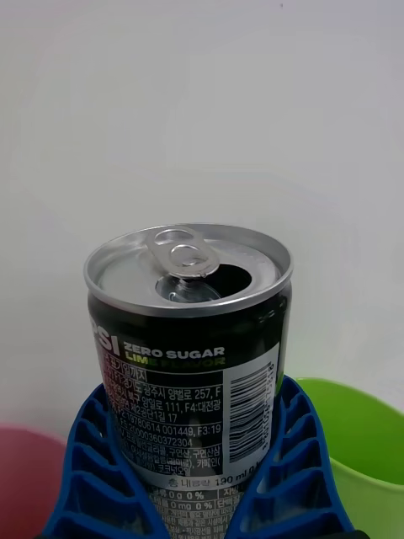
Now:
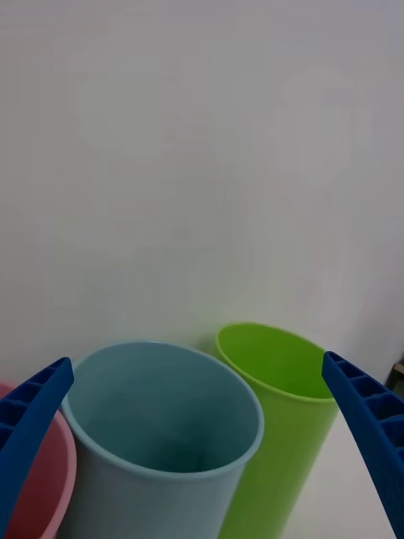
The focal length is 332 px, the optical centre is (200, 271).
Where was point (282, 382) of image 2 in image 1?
[356, 449]
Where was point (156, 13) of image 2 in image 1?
[209, 74]
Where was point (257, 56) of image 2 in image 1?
[316, 99]
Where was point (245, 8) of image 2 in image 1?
[300, 56]
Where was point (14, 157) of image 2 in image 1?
[74, 218]
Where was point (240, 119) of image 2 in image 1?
[298, 163]
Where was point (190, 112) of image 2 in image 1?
[245, 162]
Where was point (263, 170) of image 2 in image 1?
[326, 213]
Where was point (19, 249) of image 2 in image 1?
[76, 304]
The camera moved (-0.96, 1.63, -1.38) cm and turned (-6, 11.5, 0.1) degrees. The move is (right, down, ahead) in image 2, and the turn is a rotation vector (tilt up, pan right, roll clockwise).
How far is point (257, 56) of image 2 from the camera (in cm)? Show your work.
In image 1: (316, 99)
Lens distortion: small
Corrected for the turn = (316, 99) rotated by (6, -11.5, -0.1) degrees = (250, 62)
Shift in x = 250 - 257 = -7 px, too small to triangulate
Depth by eye ~ 33.8 cm
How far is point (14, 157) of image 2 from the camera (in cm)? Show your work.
In image 1: (74, 218)
Lens distortion: small
Corrected for the turn = (74, 218) rotated by (6, -11.5, -0.1) degrees = (-14, 174)
Shift in x = -14 - 14 = -28 px
Pixels from centre = -14 - 200 = -214 px
Depth = (focal length * move right - pixels from centre * move ahead) / shift = (332 * (-0.96) - (-214) * (-1.38)) / (-28) = (-318.72 - 295.32) / (-28) = -614.04 / (-28) = 21.9 cm
